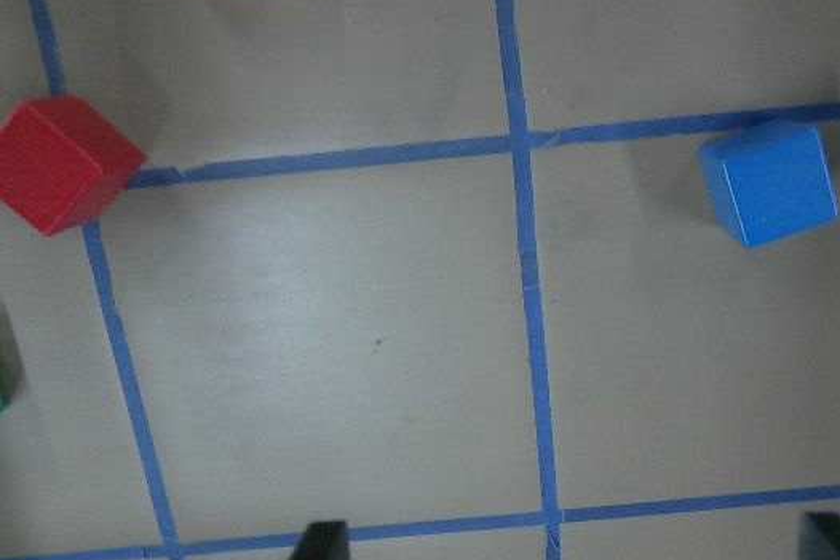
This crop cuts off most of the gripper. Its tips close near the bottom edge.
Query: In 3D, how far are the fingertips from the red block at column 66, row 161? Give it in millimetres.
Result: 325 mm
